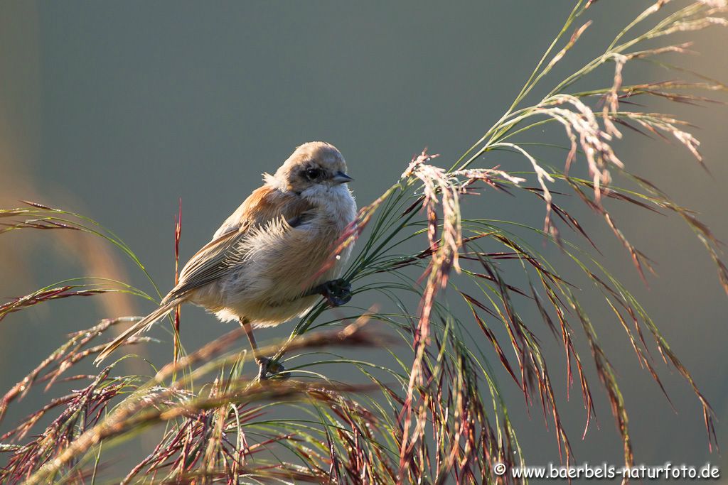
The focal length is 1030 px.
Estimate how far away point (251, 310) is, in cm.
20.7
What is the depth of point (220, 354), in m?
0.12
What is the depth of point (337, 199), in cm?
21.8
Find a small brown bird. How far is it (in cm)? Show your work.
Pixel: (271, 251)
Edges: (96, 360), (350, 177)
Size in pixels = sqrt((350 - 96)**2 + (360 - 177)**2) = 313 px
True size ~ 6.4 cm
Depth = focal length * true size / size in pixels = 1030 * 6.4 / 313 = 21.1 cm
